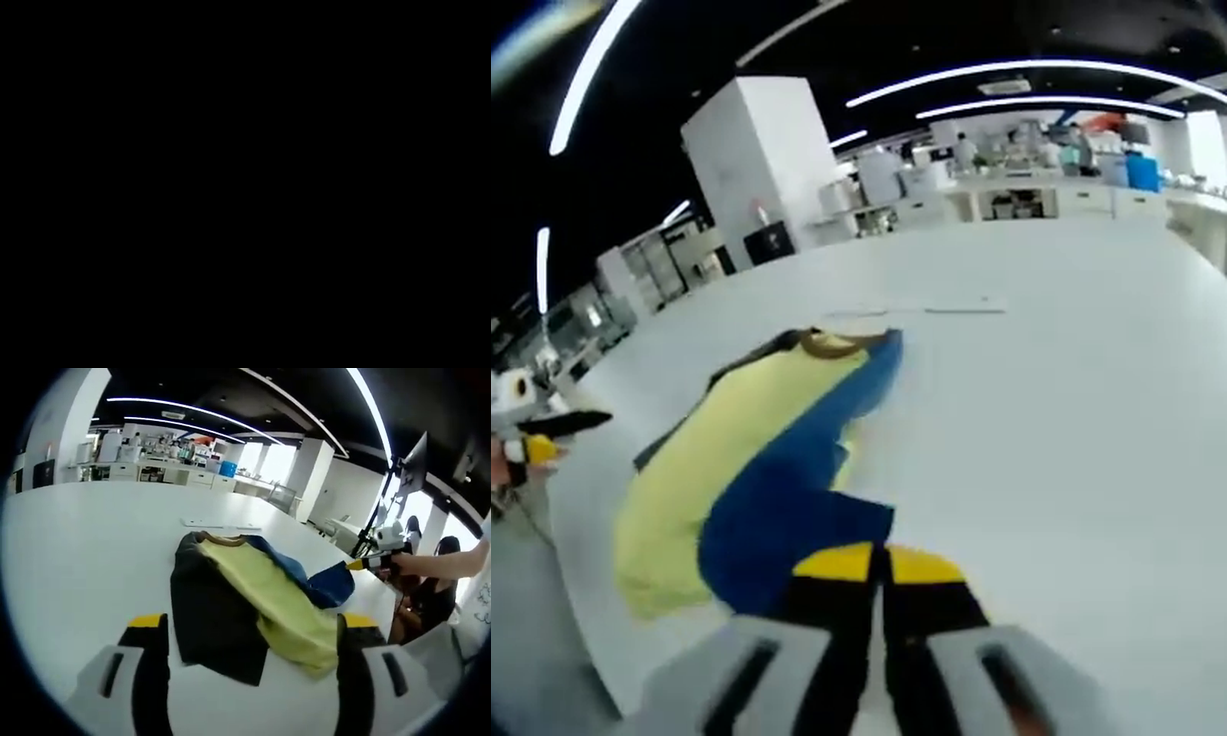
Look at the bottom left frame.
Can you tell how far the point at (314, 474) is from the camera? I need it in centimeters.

Approximately 383.9 centimeters

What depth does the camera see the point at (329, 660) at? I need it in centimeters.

Approximately 16.2 centimeters

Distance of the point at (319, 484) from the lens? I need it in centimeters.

Approximately 416.9 centimeters

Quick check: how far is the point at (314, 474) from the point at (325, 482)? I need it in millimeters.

Approximately 1030 millimeters

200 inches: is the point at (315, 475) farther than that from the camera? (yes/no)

No

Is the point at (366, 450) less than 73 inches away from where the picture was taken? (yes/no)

No

